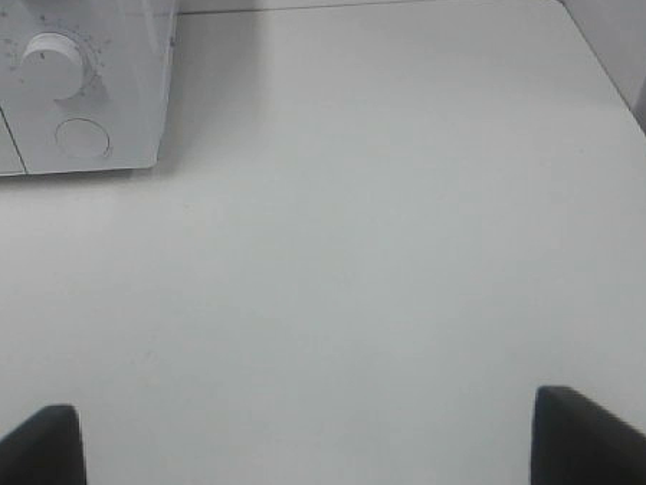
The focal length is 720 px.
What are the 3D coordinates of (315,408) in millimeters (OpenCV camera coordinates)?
(-4, 93, 400)

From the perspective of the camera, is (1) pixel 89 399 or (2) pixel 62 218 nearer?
(1) pixel 89 399

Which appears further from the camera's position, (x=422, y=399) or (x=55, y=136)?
(x=55, y=136)

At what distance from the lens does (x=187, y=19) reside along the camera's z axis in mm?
685

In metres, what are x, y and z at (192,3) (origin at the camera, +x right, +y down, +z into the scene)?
(-0.127, -0.232, 0.704)

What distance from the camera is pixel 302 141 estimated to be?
56.1 cm

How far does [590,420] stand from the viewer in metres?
0.106

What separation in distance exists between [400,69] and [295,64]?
0.092 metres

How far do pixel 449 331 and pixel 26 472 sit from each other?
363 millimetres

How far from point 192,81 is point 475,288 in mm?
310

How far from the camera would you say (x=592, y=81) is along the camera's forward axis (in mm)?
618

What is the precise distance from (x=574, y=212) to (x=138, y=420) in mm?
323

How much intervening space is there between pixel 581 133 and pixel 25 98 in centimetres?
40.7

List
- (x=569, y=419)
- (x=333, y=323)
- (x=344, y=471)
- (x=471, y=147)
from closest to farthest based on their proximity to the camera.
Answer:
(x=569, y=419) → (x=344, y=471) → (x=333, y=323) → (x=471, y=147)

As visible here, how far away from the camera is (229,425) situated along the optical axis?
1.289 ft

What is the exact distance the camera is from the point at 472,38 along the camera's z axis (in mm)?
663

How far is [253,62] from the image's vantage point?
0.637 meters

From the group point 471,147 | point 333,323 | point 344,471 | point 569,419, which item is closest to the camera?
point 569,419

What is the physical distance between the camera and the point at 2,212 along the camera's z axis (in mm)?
507

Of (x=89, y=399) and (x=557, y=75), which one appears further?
(x=557, y=75)

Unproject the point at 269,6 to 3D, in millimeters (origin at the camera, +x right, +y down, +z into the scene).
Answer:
(-52, -228, 702)

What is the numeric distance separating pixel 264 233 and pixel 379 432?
16.6cm

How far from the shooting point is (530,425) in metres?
0.395
